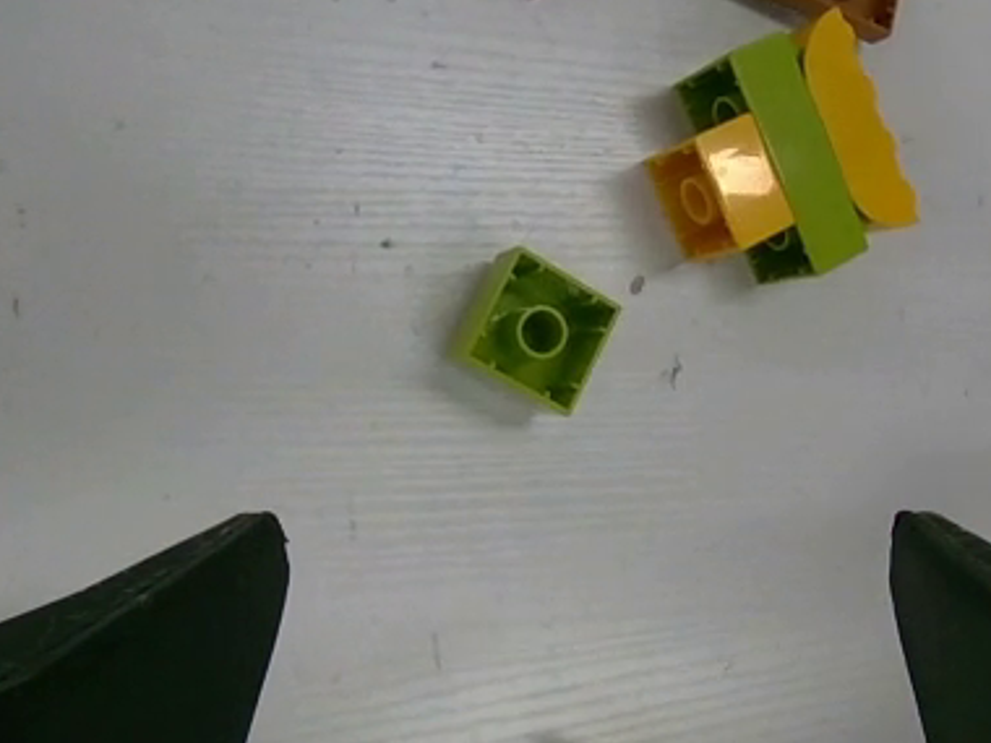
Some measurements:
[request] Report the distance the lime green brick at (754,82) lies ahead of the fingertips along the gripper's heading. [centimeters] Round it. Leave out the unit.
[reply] 15
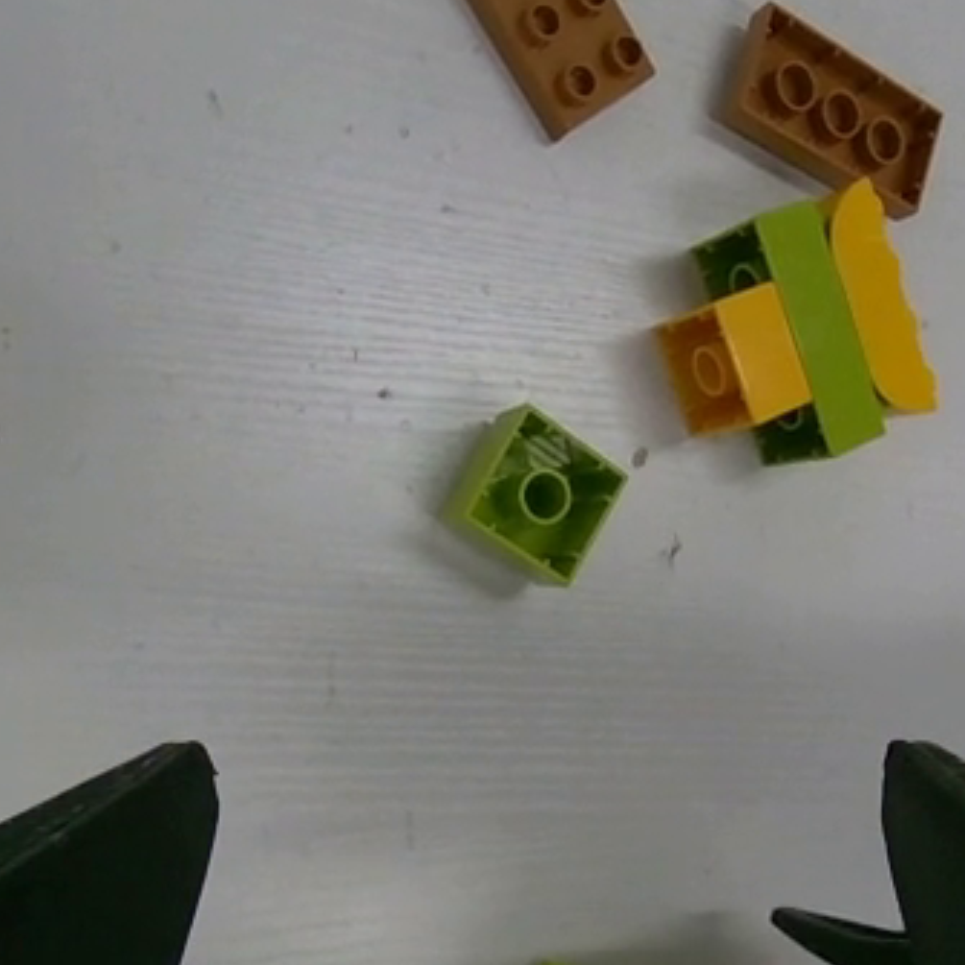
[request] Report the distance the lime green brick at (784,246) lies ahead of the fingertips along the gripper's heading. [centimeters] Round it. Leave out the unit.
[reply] 17
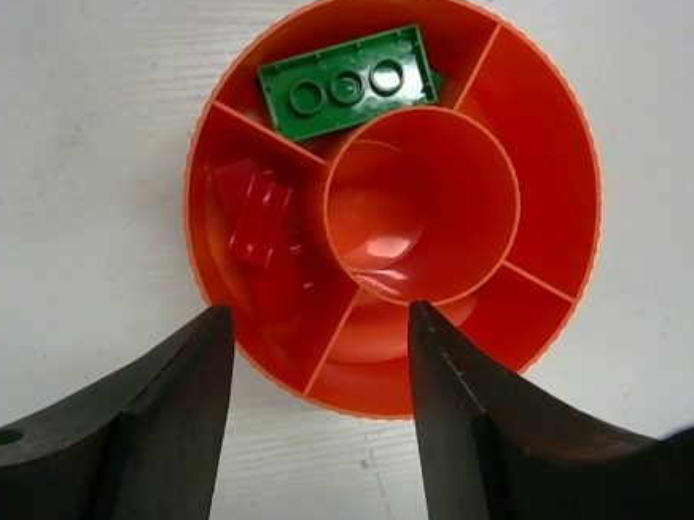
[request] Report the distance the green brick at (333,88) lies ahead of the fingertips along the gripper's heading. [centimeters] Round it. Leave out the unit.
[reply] 12
